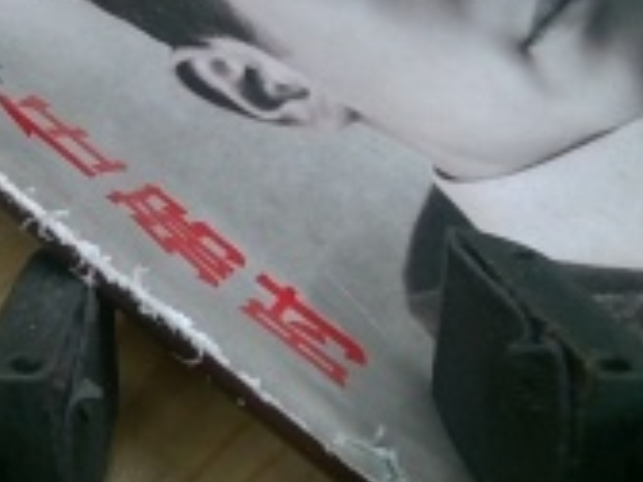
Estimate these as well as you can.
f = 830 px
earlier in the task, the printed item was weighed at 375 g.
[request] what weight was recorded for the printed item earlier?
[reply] 375 g
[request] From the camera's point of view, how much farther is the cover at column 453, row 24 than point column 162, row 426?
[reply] Estimated 4.8 cm.
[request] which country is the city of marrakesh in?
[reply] marrakesh is in morocco.
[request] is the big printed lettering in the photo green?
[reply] no, it's red
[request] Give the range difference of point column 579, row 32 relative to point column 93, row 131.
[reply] 5.5 cm behind.
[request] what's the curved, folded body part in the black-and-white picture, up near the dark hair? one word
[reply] ear
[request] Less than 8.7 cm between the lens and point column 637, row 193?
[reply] no
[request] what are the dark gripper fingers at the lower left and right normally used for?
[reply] they're used for grasping and holding objects.
